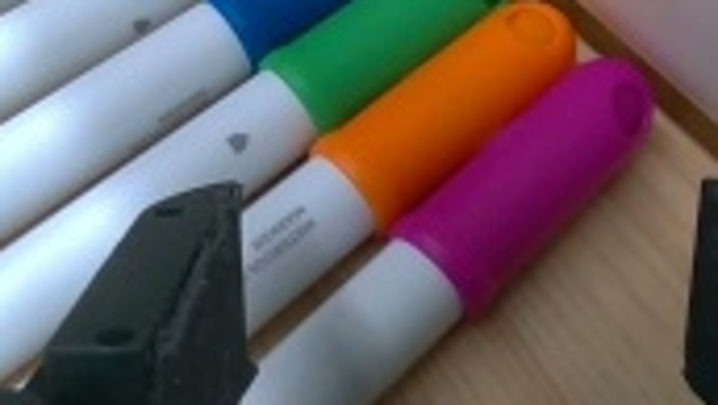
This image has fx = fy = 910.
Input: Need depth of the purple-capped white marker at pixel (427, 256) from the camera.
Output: about 12.6 cm
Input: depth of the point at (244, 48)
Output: about 14.6 cm
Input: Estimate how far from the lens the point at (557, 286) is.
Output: about 13.7 cm
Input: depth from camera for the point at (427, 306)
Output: about 12.4 cm
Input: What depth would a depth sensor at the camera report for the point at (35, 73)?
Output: about 14.7 cm
